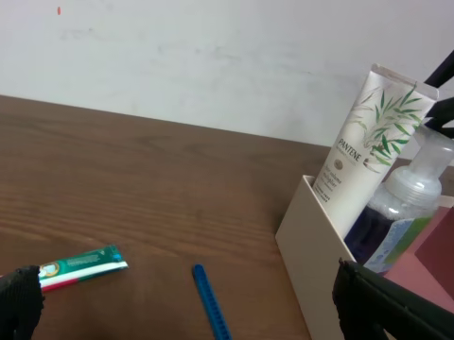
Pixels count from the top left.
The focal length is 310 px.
Toward the tube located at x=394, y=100 in the image: is the bottle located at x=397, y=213 moved up or down?
Up.
gripper needs to line up with the tube — move left or right?
Right.
For lining up with the bottle, which lateral direction is correct for the gripper?
Right.
